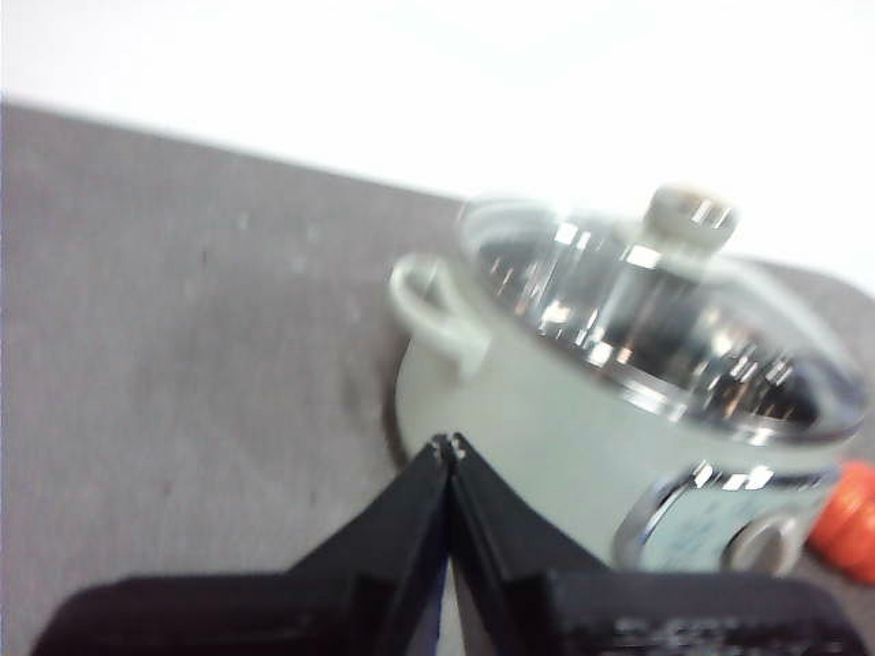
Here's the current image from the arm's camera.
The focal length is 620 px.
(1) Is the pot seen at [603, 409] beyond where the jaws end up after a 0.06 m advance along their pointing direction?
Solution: Yep.
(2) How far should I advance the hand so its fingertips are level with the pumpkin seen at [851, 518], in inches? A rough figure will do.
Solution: Approx. 9 in.
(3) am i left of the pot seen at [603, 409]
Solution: Yep.
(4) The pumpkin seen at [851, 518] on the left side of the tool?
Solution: Nope.
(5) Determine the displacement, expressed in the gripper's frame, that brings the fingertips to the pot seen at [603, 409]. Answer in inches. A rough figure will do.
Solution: 3 in right, then 2 in down, then 5 in forward.
